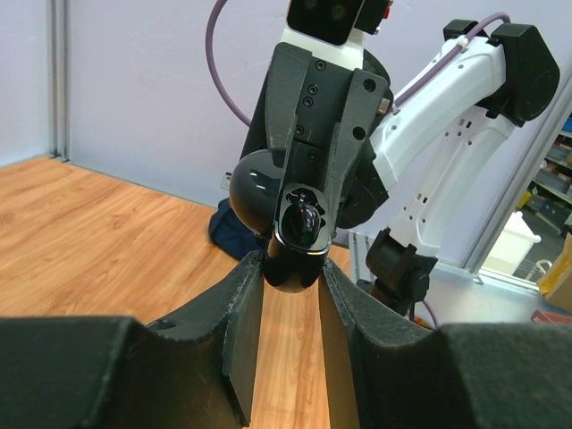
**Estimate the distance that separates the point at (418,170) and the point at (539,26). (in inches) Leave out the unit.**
12.8

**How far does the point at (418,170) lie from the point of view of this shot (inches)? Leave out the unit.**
30.1

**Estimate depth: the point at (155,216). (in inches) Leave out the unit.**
26.0

